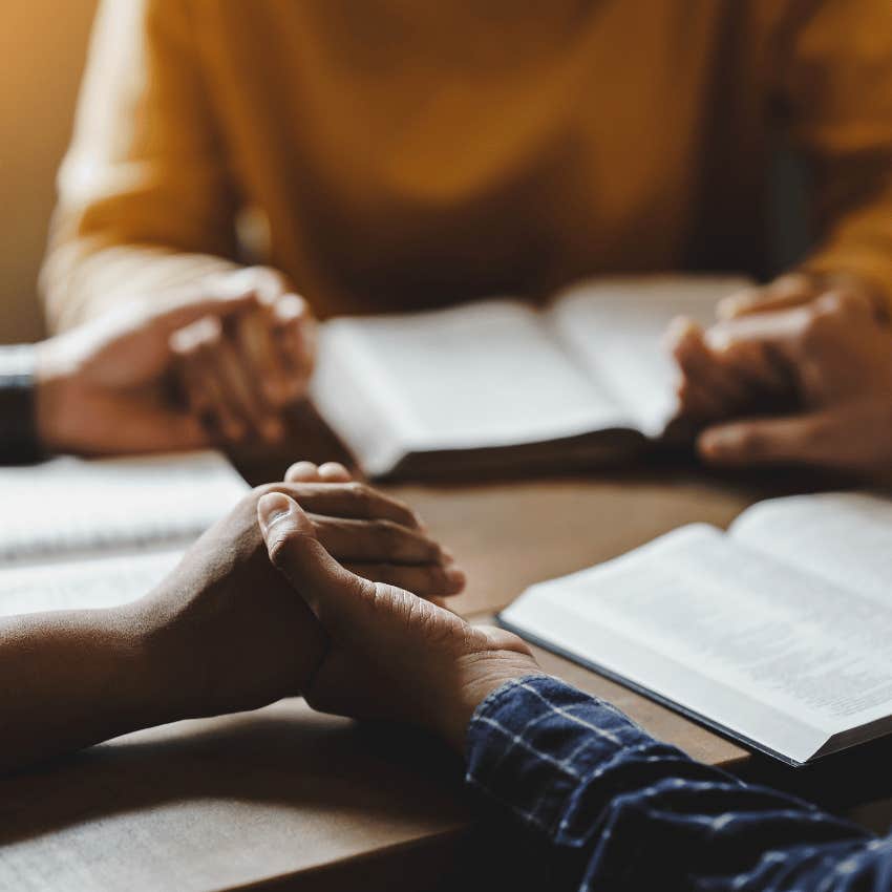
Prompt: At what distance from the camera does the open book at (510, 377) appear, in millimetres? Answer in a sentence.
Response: The estimated depth of the open book at (510, 377) from the camera is 1130mm.

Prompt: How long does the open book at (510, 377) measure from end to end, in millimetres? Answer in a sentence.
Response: The length of the open book at (510, 377) is about 280mm.

